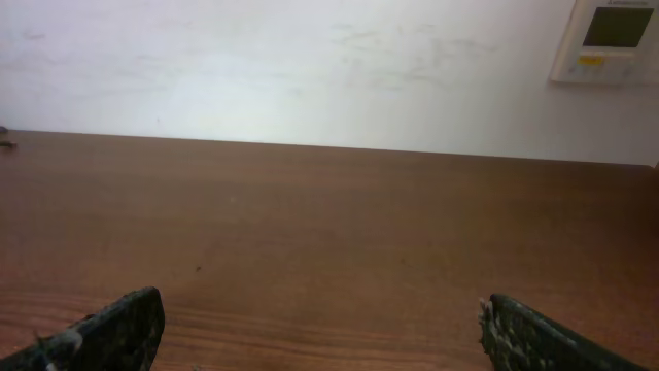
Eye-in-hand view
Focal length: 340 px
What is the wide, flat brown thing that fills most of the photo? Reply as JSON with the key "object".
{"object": "brown wood-like surface"}
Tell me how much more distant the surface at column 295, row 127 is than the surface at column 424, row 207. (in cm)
15.9 cm.
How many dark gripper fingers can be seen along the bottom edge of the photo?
There are two dark gripper fingers.
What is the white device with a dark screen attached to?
The white device is on the white wall.
